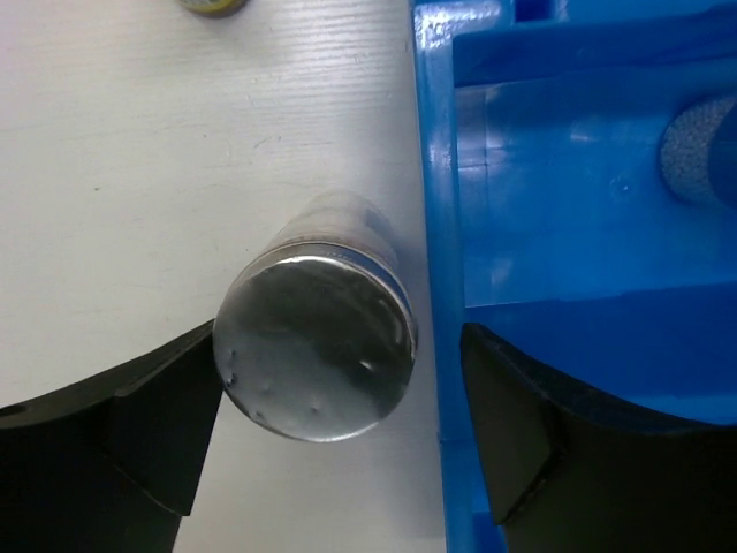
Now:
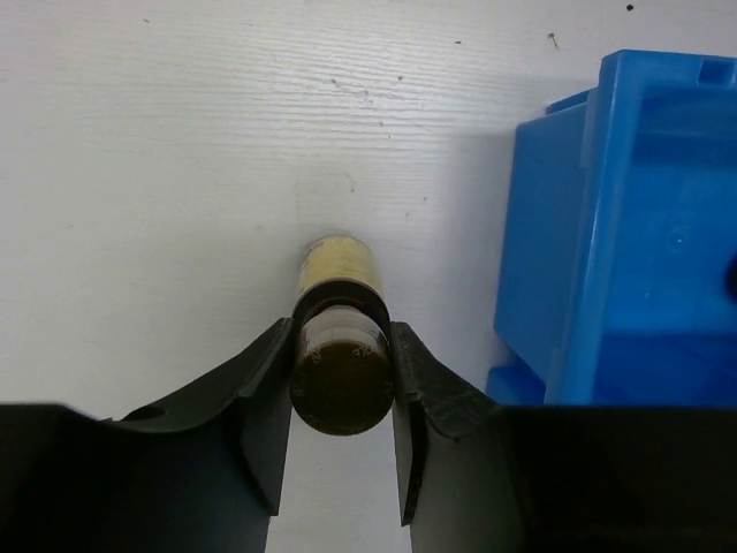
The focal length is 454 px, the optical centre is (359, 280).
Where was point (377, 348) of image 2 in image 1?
moved
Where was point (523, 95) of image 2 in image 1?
out of view
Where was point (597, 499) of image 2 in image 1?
on the gripper
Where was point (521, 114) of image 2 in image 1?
out of view
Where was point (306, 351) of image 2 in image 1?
moved
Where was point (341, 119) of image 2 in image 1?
out of view
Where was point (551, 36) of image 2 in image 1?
out of view
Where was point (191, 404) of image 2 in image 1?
on the gripper
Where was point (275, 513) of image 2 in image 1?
on the gripper
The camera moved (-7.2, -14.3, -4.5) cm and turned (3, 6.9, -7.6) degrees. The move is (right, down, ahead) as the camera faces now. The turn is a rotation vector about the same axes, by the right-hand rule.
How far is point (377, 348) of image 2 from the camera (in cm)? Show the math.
In image 1: it moved, so can't triangulate
Depth ≈ 12.2 cm
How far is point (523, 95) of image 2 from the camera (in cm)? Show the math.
In image 1: out of view, so can't triangulate
Depth ≈ 25.9 cm
